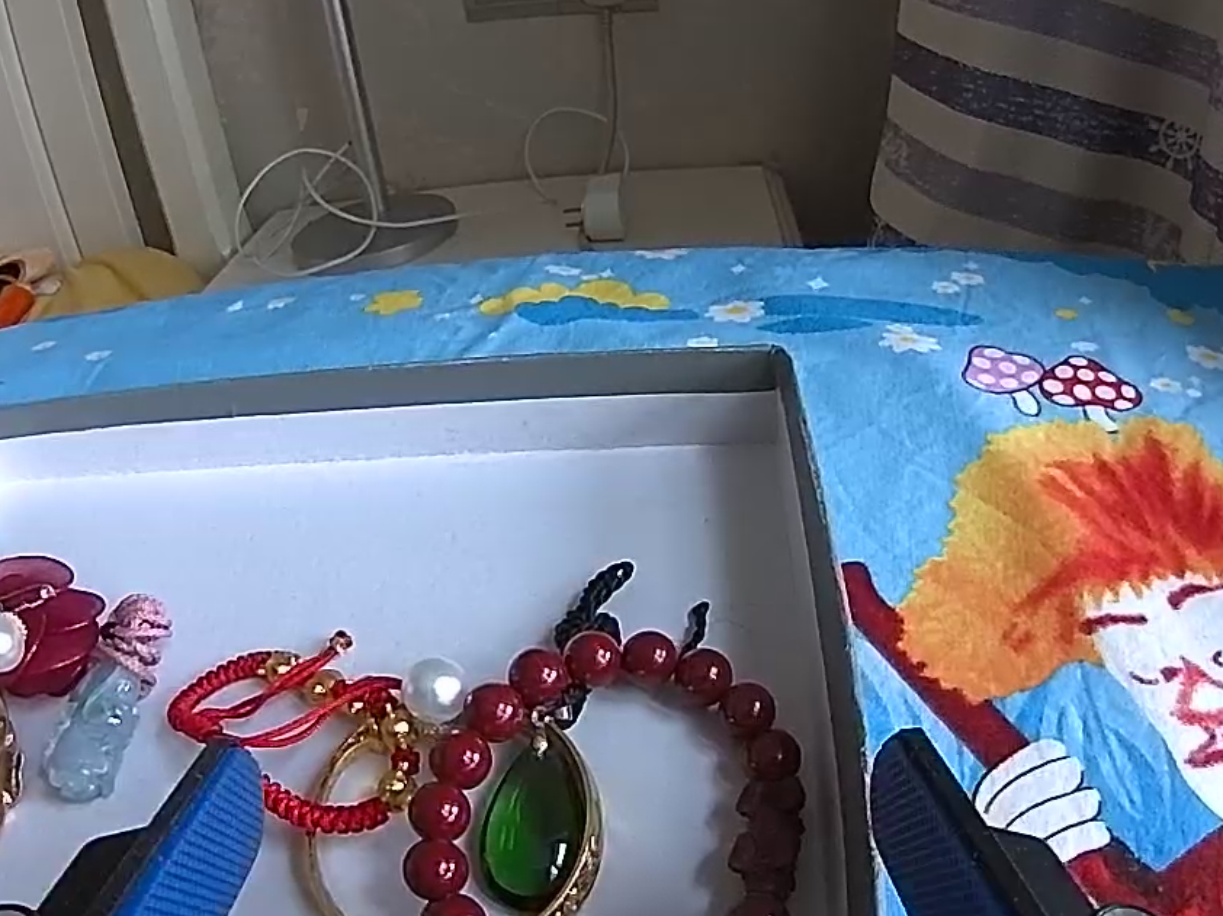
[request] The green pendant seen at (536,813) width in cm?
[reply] 1.9 centimetres.
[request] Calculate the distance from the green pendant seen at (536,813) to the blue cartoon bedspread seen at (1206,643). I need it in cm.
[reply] 16.8 centimetres.
